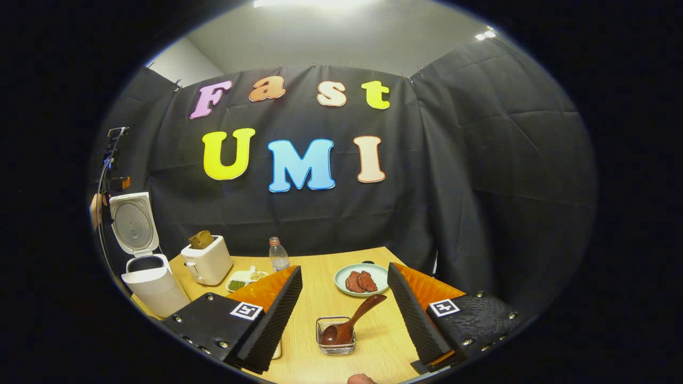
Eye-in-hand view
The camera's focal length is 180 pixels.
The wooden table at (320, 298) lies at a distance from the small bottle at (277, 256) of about 0.20m.
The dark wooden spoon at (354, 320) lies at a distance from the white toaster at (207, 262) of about 0.54m.
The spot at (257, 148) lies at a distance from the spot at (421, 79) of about 1.25m.
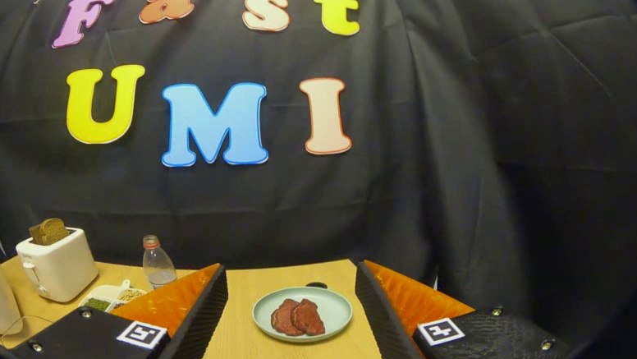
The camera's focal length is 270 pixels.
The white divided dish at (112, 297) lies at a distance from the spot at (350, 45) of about 1.19m.
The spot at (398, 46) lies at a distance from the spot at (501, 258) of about 0.93m.
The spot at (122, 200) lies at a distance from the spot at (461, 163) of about 1.10m.
